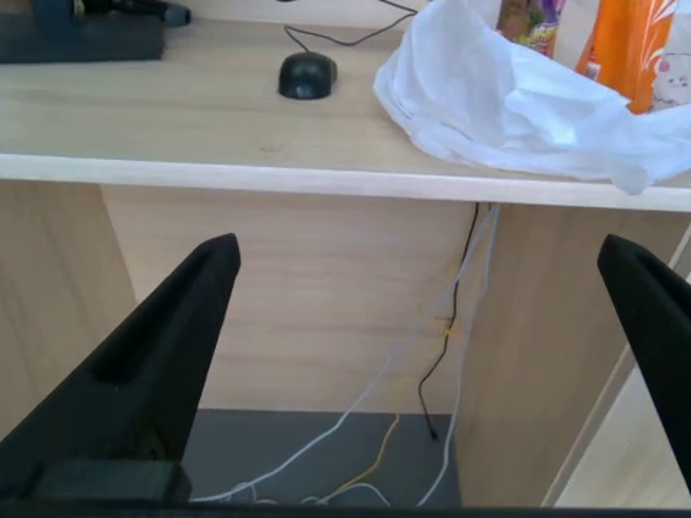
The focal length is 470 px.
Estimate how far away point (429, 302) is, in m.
1.045
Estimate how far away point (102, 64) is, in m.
0.504
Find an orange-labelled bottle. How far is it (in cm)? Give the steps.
Pixel: (621, 58)
Endpoints: (589, 40), (659, 57)
Size in the image = sqrt((659 - 589)**2 + (57 - 40)**2) = 72 px
Actual size ~ 5.7 cm
Distance from the camera = focal length * actual size / size in the image = 470 * 5.7 / 72 = 37.2 cm
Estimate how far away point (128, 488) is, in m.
0.063
